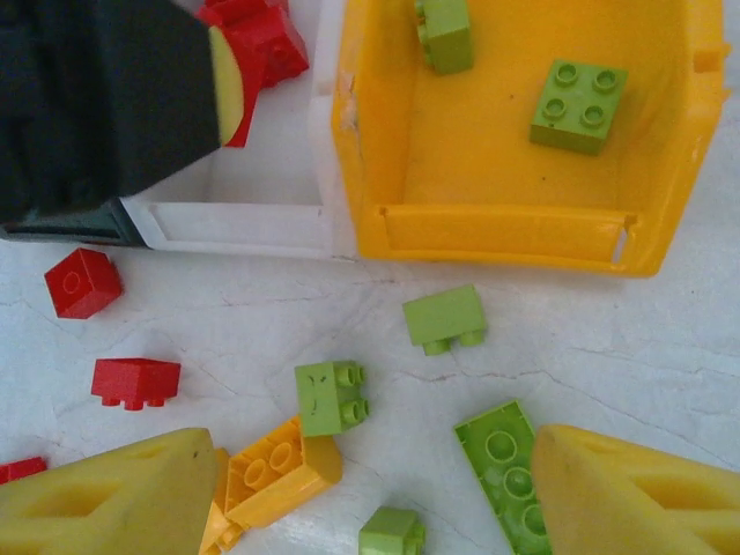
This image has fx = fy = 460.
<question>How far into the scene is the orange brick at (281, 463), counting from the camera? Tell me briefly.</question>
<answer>About 21.5 cm from the camera.</answer>
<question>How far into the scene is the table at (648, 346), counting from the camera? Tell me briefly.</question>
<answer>About 19.3 cm from the camera.</answer>
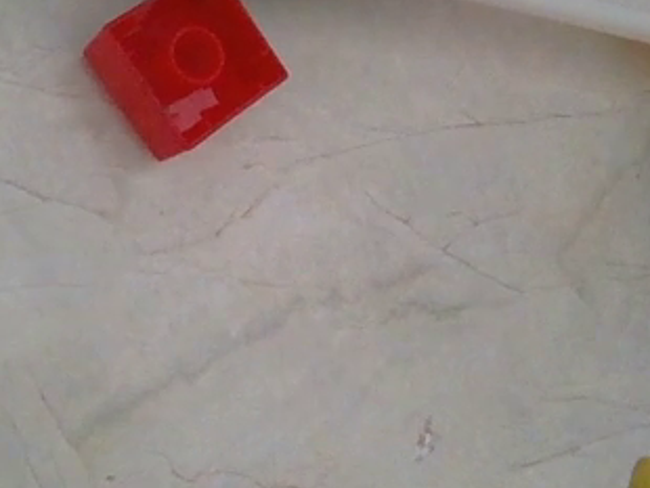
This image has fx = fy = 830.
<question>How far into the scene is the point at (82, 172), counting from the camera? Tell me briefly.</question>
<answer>About 18.5 cm from the camera.</answer>
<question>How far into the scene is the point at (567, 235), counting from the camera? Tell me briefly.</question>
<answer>About 26.1 cm from the camera.</answer>
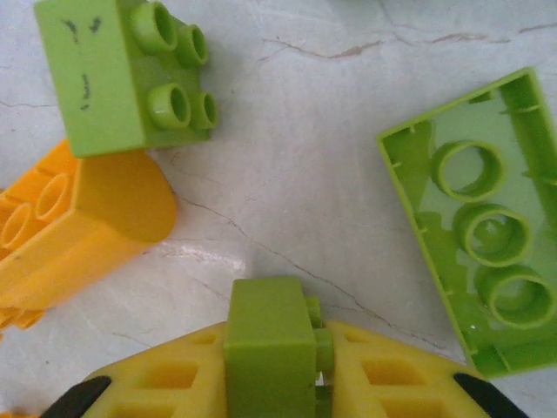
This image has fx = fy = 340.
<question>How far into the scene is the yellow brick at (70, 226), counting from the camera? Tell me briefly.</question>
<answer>About 7.4 cm from the camera.</answer>
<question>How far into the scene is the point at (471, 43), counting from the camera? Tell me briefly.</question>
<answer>About 7.8 cm from the camera.</answer>
